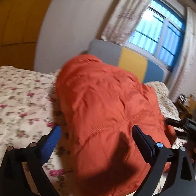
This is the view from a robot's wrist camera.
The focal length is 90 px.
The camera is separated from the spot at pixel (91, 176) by 3.4 in.
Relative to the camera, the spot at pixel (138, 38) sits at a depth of 50.0 in.
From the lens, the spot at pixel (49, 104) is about 10.3 in away.
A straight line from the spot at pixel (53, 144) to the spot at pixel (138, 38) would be 70.1 in long.
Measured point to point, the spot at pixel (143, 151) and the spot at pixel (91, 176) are 2.8 in apart.
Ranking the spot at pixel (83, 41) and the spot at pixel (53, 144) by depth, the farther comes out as the spot at pixel (83, 41).
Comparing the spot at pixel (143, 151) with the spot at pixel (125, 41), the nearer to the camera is the spot at pixel (143, 151).
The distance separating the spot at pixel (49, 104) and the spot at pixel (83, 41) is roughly 48.2 in.
